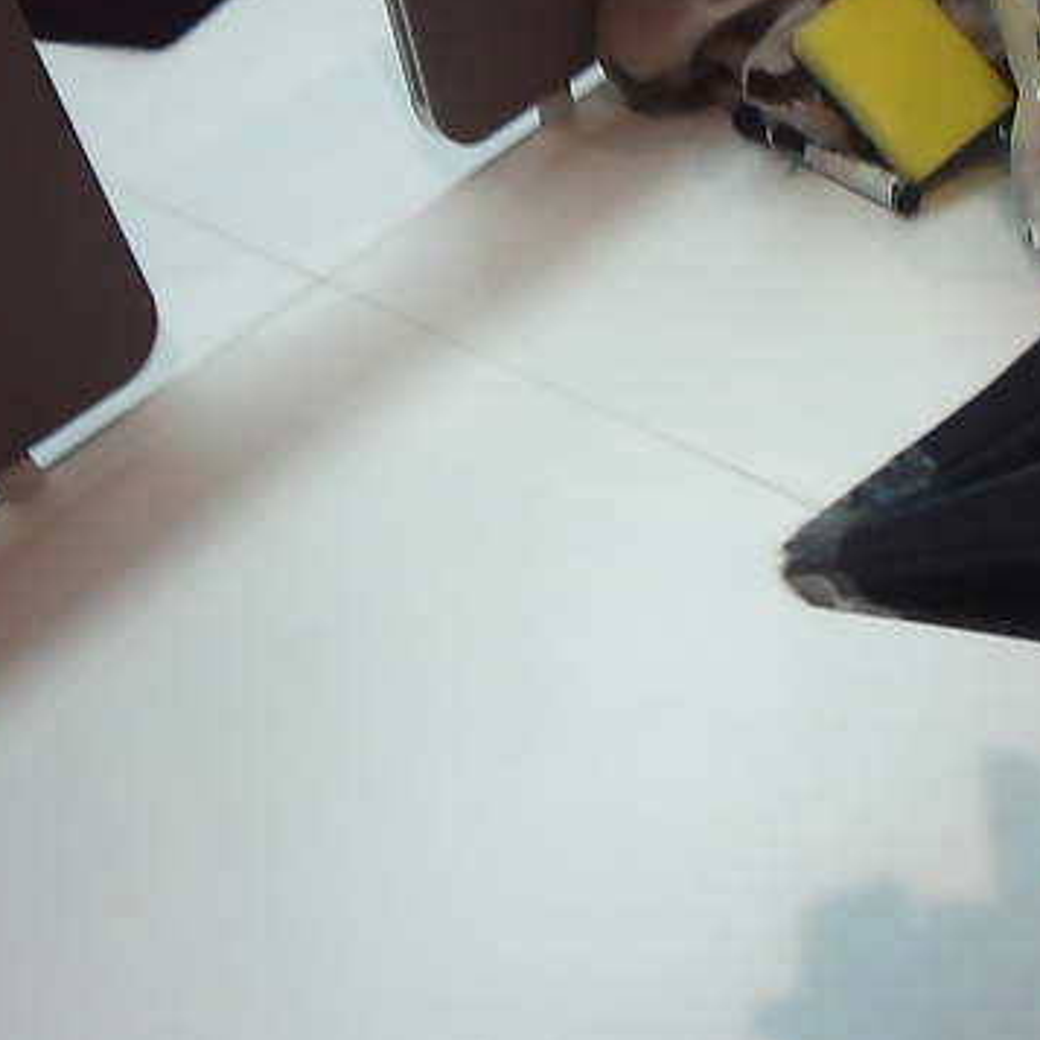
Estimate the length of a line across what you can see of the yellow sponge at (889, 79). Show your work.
True size ≈ 7.4 cm
Opposite edges: (848, 116), (954, 25)
Apparent size = sqrt((954 - 848)^2 + (116 - 25)^2) = 140 px
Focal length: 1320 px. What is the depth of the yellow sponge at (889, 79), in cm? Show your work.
Distance = focal length * true size / apparent size = 1320 * 7.4 / 140 = 69.8 cm
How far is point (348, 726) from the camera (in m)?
0.538
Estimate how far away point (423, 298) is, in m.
0.734
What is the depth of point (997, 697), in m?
0.504
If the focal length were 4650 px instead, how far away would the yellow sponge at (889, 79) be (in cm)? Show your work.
Distance = focal length * true size / apparent size = 4650 * 7.4 / 140 = 245.8 cm
